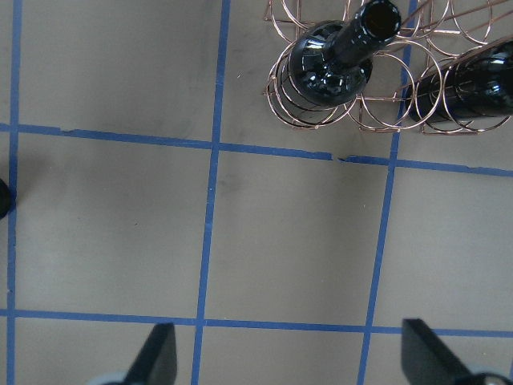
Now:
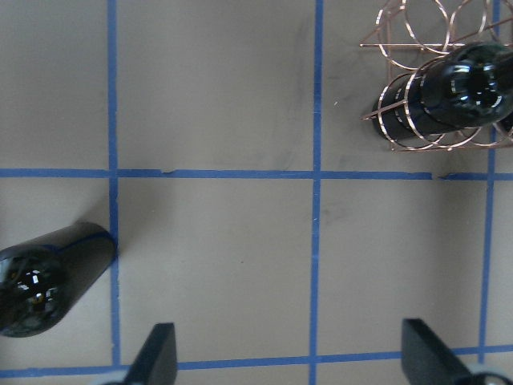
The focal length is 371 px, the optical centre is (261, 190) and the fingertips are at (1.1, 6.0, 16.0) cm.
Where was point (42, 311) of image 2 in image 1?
out of view
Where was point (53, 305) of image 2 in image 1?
out of view
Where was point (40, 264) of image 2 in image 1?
out of view
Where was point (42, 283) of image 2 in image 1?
out of view
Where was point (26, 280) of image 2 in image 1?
out of view
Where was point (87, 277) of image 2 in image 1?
out of view
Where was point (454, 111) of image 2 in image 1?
[309, 91]
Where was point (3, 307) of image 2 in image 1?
out of view
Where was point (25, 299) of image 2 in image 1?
out of view
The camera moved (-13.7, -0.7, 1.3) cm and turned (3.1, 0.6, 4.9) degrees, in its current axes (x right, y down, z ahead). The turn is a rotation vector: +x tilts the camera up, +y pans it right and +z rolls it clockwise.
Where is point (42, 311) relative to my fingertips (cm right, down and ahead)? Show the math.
In image 1: out of view, so can't triangulate
Depth: about 27.3 cm
Right of the camera = (x - centre x) * depth / focal length = (42 - 261) * 27.3 / 371 = -16.1 cm
Down from the camera = (y - centre y) * depth / focal length = (311 - 190) * 27.3 / 371 = 8.9 cm
From the fingertips = (right, down, depth) - fingertips = (-16.1, 8.9, 27.3) - (1.1, 6.0, 16.0) = (-17.2, 2.9, 11.3) cm
Between the fingers? no
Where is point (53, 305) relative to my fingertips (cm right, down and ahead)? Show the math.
In image 1: out of view, so can't triangulate
Depth: about 27.9 cm
Right of the camera = (x - centre x) * depth / focal length = (53 - 261) * 27.9 / 371 = -15.6 cm
Down from the camera = (y - centre y) * depth / focal length = (305 - 190) * 27.9 / 371 = 8.6 cm
From the fingertips = (right, down, depth) - fingertips = (-15.6, 8.6, 27.9) - (1.1, 6.0, 16.0) = (-16.7, 2.6, 11.9) cm
Between the fingers? no
